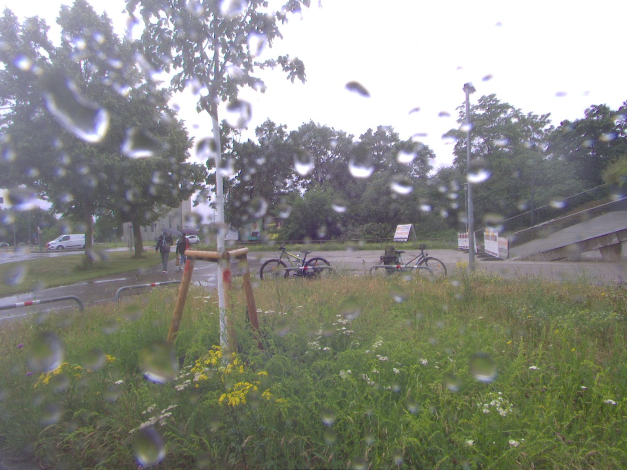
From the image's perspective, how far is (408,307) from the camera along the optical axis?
5.62 meters

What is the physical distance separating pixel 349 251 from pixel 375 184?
1658 cm

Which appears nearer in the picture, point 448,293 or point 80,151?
point 448,293

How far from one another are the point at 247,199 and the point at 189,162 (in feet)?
81.2

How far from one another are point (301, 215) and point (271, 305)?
36852mm

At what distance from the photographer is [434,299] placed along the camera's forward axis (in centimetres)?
633

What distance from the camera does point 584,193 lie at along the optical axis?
1324 inches

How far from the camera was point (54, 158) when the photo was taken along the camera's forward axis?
1564 centimetres

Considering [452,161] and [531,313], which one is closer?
[531,313]

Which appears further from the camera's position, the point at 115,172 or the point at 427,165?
the point at 427,165

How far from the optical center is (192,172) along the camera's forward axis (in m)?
29.3

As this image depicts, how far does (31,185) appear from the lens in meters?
17.8

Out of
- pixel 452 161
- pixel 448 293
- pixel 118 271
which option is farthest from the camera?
pixel 452 161

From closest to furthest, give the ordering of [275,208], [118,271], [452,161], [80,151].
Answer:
[80,151], [118,271], [452,161], [275,208]

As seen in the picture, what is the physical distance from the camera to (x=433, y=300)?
19.9 ft

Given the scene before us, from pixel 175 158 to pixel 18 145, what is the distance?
11204mm

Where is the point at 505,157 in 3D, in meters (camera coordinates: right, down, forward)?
(19.95, -7.77, 39.66)

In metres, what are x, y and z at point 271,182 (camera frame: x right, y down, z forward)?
(-6.04, -7.27, 56.00)

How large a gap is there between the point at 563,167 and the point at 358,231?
65.4 feet

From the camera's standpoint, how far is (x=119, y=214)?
27.3 metres

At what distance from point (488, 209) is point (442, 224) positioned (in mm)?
7105

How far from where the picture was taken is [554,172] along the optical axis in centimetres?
3579

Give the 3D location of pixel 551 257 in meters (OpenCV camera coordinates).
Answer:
(8.91, 0.80, 14.17)
